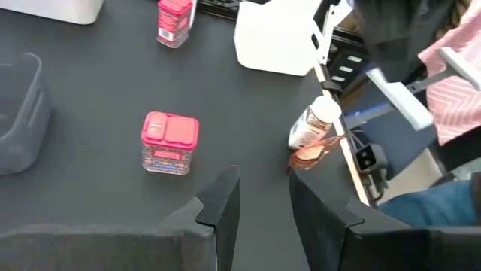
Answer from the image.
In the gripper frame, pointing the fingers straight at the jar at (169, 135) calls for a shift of 10.1 centimetres to the left and 4.4 centimetres down.
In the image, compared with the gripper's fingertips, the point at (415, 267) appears lower.
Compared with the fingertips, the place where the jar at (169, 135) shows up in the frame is higher.
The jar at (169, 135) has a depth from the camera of 30.0 centimetres.
